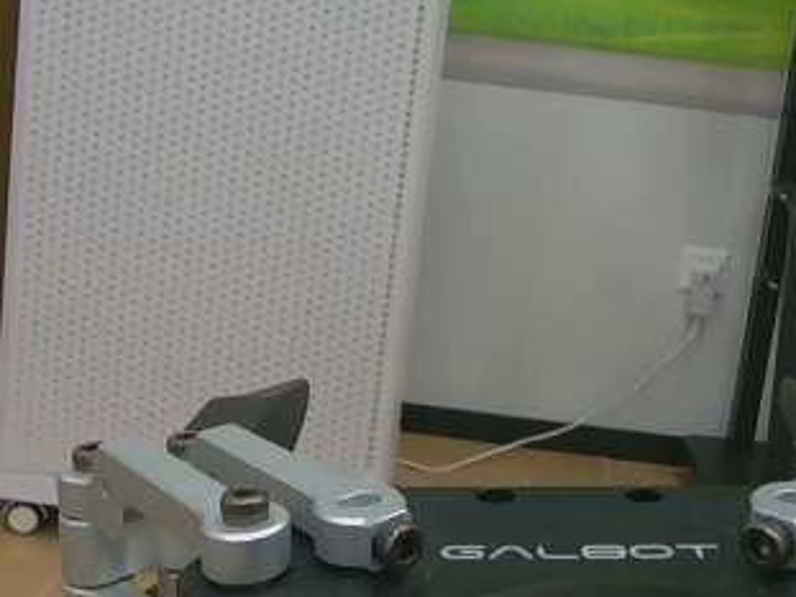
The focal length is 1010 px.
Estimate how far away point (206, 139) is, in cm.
132.4
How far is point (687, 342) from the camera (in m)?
1.904
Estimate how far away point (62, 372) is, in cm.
137.2
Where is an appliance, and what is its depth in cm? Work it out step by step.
Position in the image: (223, 142)
Edges: (15, 131), (429, 154)
Span in the image = sqrt((429 - 15)^2 + (154 - 131)^2) = 415 px
Physical span ≈ 55.1 cm
Depth = focal length * physical span / span in the image = 1010 * 55.1 / 415 = 134.1 cm
